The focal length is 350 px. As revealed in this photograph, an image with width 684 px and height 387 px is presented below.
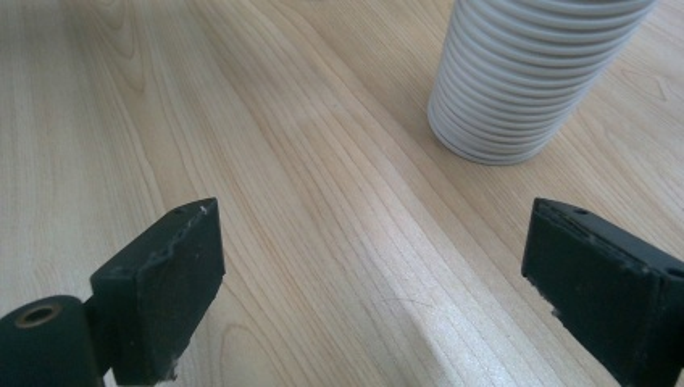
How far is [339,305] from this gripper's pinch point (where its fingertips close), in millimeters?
68

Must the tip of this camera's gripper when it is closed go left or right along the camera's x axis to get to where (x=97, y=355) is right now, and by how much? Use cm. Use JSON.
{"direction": "left", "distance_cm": 5.1}

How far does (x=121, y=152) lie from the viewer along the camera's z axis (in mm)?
210

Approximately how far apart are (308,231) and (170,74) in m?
0.157

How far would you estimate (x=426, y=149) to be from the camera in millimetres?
204

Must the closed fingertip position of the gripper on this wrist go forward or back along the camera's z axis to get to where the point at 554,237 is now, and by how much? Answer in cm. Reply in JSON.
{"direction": "back", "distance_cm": 3.0}

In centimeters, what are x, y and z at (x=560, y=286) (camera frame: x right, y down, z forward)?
(5.1, 2.2, 8.1)

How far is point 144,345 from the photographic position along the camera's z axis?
6.2 centimetres

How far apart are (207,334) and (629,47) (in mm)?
321

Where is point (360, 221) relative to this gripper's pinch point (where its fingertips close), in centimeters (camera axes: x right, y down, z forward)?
(0.1, 0.8, 7.0)

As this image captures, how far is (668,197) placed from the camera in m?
0.184

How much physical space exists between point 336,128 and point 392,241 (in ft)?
0.259

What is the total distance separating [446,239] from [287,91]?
0.137 metres

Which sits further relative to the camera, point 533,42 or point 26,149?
point 26,149

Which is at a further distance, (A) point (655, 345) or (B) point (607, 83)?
(B) point (607, 83)

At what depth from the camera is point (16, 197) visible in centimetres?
19.7

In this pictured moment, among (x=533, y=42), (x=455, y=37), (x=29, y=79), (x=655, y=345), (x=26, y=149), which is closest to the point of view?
(x=655, y=345)

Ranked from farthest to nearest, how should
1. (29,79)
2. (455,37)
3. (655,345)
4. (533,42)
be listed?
(29,79), (455,37), (533,42), (655,345)

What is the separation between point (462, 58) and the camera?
0.160 m

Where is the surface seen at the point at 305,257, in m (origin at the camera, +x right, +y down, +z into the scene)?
(-0.018, 0.032, 0.174)

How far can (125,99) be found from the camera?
23.2 centimetres

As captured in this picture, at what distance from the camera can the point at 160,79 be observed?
9.43 inches

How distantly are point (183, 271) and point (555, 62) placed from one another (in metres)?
0.150

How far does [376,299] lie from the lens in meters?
0.163

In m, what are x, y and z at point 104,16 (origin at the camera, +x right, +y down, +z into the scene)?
(-0.190, -0.141, 0.279)

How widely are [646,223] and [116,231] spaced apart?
0.274 m

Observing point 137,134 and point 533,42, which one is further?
point 137,134
